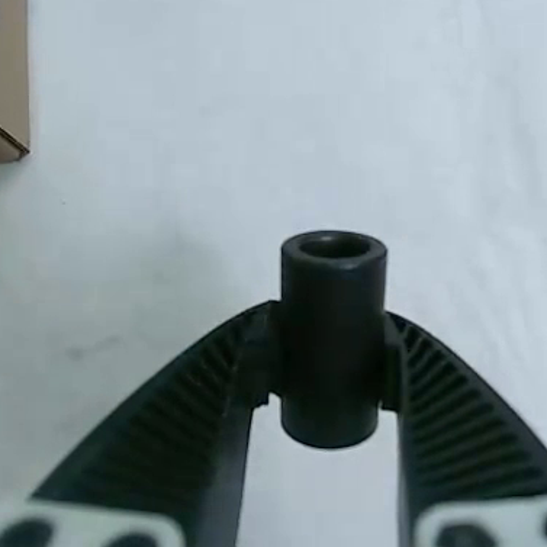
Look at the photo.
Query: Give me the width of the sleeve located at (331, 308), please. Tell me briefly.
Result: About 2.2 cm across.
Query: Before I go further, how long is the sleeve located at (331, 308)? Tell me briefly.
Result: It measures roughly 4.3 cm.
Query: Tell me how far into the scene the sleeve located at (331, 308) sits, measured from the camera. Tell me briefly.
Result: Depth: 12.1 cm.
